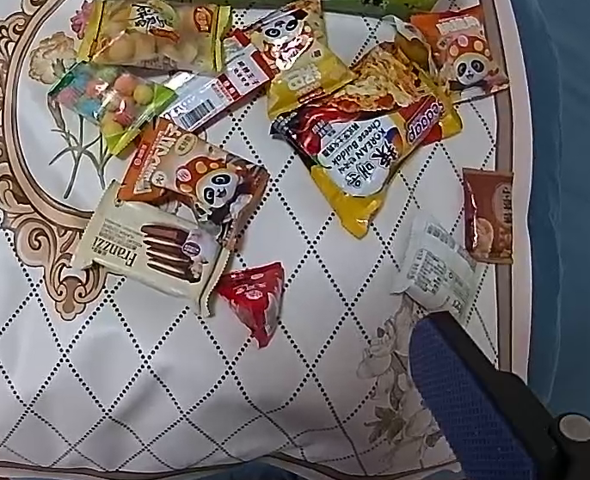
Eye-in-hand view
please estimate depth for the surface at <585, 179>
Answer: roughly 93.6 cm
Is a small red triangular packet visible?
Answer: yep
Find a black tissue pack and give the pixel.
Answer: not found
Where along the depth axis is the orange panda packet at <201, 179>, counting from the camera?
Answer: roughly 42.3 cm
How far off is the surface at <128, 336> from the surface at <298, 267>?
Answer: roughly 15.6 cm
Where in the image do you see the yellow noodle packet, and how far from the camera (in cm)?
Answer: <369, 127>, 45.0 cm
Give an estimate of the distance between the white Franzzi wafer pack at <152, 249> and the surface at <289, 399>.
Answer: roughly 17.1 cm
